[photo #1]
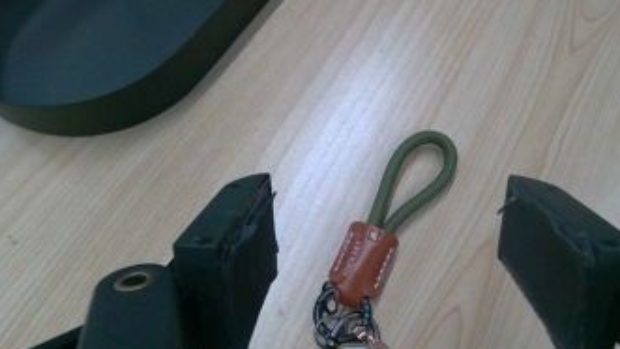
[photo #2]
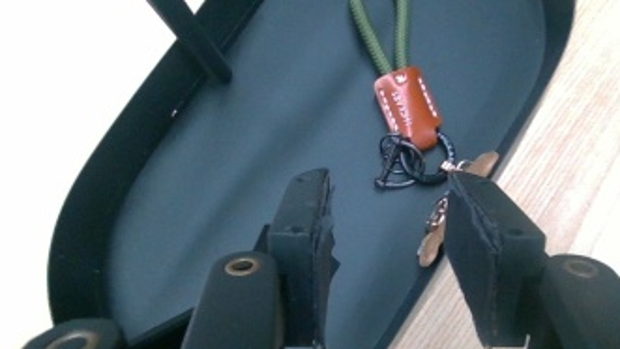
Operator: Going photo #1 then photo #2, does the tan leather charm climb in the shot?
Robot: Yes.
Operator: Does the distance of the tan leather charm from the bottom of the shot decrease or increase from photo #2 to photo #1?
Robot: Decrease.
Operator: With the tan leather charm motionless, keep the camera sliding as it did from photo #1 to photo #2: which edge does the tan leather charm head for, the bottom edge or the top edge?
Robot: The top edge.
